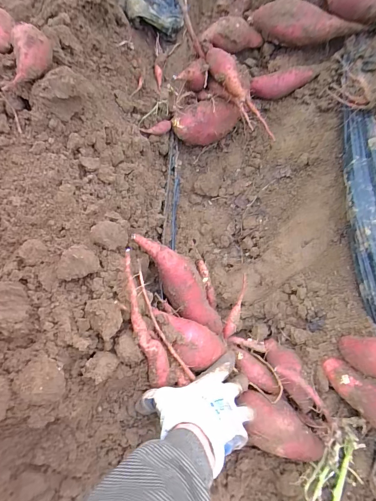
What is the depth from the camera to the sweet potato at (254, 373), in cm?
48.8
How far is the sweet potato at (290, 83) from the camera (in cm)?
66.3
